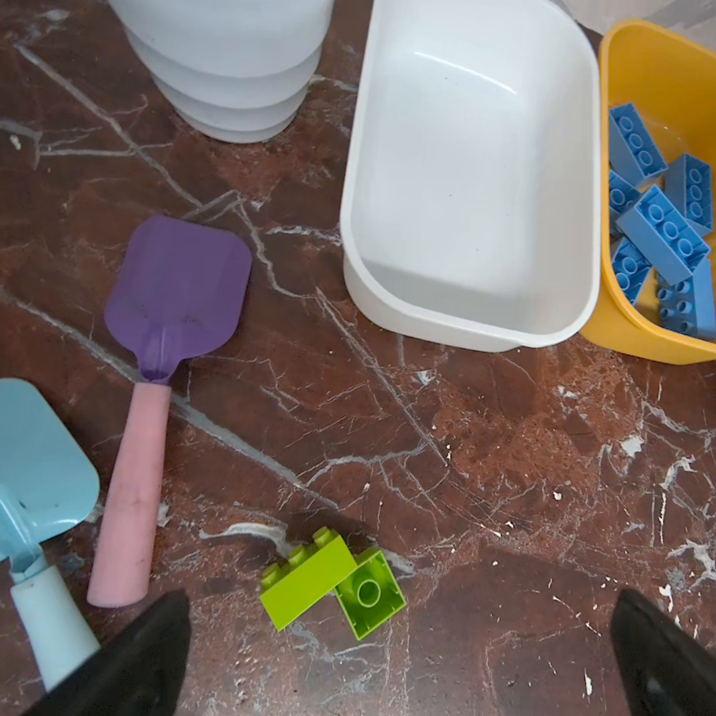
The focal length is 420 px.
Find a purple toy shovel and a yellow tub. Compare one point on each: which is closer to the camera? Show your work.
Purple toy shovel: at (173, 307), depth ~ 23.1 cm
Yellow tub: at (697, 100), depth ~ 37.2 cm
Comparison: 23.1 < 37.2
Closer to the camera: purple toy shovel
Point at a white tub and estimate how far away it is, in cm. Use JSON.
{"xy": [471, 218], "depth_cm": 32.3}
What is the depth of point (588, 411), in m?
0.322
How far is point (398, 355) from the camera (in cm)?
28.9
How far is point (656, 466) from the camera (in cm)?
32.9
